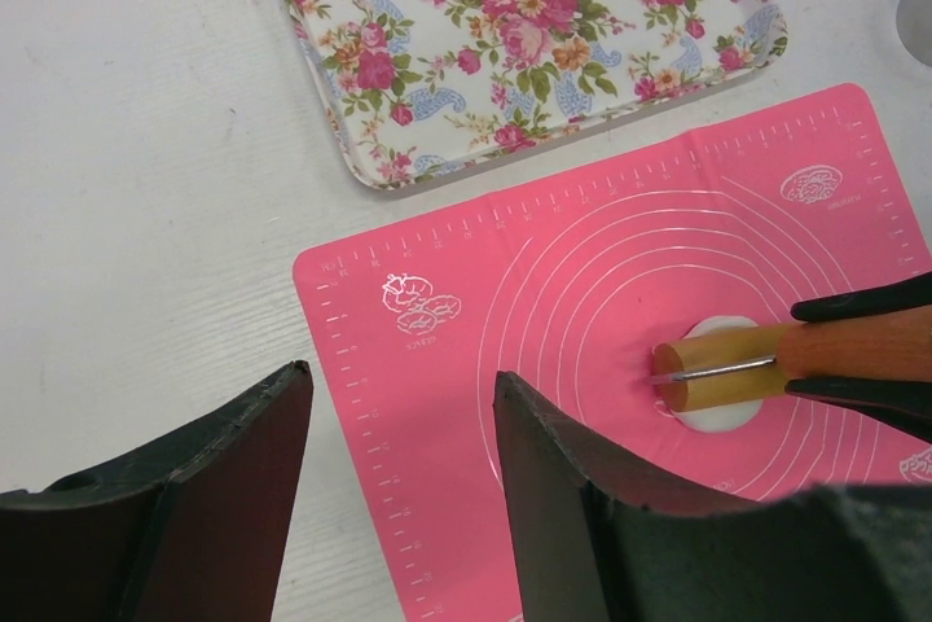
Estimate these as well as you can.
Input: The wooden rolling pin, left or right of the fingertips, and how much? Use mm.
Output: right 186
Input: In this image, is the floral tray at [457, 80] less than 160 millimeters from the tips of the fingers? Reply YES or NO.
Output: NO
